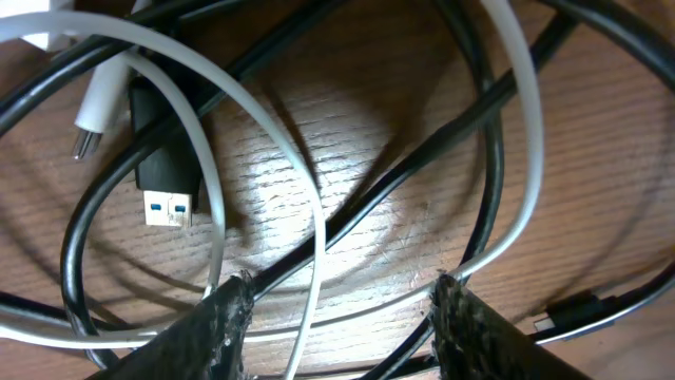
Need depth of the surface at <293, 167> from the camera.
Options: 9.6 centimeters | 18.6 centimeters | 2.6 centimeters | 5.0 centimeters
9.6 centimeters
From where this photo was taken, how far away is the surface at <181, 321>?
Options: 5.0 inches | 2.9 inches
2.9 inches
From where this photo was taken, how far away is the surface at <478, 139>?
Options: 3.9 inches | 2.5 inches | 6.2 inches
3.9 inches
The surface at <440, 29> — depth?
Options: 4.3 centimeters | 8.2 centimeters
8.2 centimeters
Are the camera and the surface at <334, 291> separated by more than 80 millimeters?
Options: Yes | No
Yes
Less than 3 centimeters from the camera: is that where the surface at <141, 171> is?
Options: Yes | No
No
